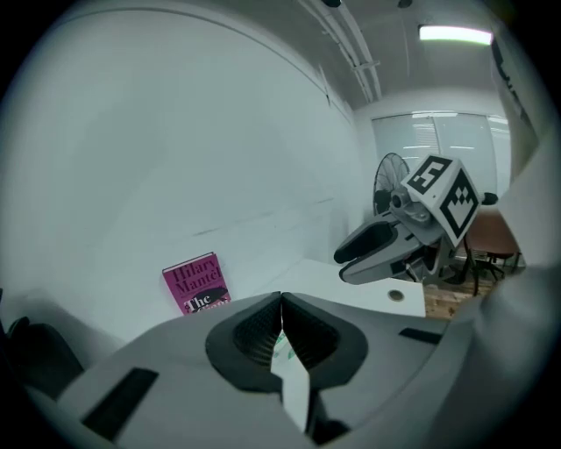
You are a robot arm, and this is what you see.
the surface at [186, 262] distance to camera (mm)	321
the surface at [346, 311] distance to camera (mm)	64
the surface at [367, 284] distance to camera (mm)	456
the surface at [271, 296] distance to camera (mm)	99
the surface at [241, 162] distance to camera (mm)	450
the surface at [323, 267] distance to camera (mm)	641
